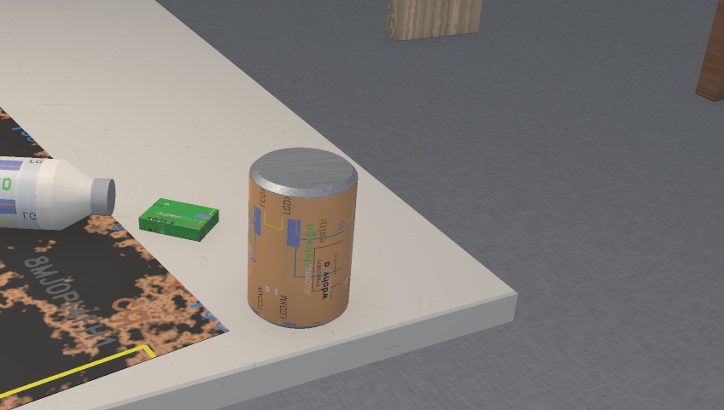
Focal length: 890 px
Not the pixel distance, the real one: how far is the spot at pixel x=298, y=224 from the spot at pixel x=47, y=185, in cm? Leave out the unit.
23
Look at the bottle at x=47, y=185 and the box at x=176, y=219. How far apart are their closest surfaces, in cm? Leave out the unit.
2
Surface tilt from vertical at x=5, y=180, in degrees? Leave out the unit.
46
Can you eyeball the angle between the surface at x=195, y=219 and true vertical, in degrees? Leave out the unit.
90
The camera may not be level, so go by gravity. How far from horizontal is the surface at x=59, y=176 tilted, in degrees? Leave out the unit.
41
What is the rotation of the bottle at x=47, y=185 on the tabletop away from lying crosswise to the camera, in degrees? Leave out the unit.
2
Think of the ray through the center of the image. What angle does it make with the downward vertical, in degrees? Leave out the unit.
63
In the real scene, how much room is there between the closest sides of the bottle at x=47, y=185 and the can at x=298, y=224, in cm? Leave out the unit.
14
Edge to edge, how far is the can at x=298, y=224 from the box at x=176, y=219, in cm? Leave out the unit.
8
